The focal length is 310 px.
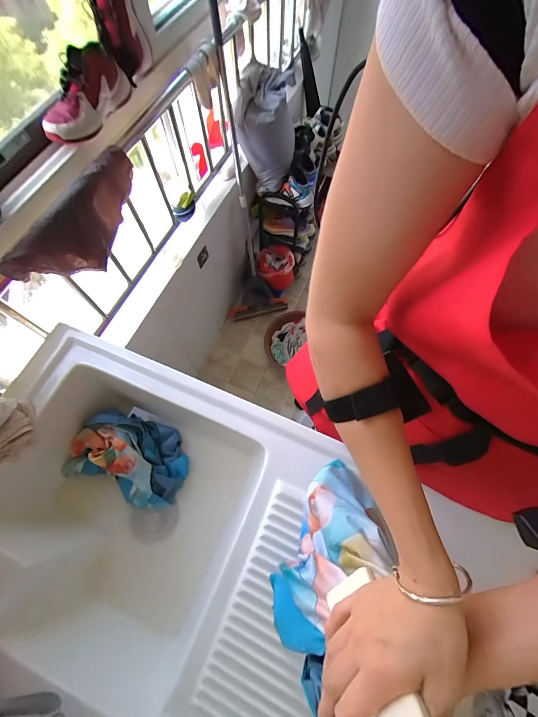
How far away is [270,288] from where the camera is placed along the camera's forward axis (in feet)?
5.48

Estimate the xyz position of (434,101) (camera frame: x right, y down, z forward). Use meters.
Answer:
(0.078, -0.121, 0.146)

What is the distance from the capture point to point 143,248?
956 millimetres

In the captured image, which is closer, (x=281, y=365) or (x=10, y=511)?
(x=10, y=511)

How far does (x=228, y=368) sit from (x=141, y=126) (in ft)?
3.74

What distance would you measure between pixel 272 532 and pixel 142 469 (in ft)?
1.02

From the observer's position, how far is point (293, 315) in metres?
1.68

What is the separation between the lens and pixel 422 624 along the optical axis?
0.22 m

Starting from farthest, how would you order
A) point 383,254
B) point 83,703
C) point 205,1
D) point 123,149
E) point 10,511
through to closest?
point 205,1, point 123,149, point 10,511, point 83,703, point 383,254

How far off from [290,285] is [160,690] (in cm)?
161.0

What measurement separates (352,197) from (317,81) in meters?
1.76

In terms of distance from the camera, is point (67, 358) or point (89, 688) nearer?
point (89, 688)

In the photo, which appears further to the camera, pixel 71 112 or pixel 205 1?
pixel 205 1

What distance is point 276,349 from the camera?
1.60 meters

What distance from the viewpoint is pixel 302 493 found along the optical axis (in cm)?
53.8

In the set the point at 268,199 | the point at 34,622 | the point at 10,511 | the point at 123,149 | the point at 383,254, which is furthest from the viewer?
the point at 268,199

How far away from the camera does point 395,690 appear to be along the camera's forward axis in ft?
0.70

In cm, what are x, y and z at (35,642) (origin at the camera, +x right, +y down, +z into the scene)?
(-38.3, 46.6, 50.6)

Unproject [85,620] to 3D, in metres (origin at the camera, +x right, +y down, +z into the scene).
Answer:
(-0.334, 0.477, 0.560)

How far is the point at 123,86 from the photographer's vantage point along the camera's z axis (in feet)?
2.21

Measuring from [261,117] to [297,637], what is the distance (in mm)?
1283

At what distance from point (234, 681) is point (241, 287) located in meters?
1.42

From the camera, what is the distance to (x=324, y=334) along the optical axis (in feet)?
0.87
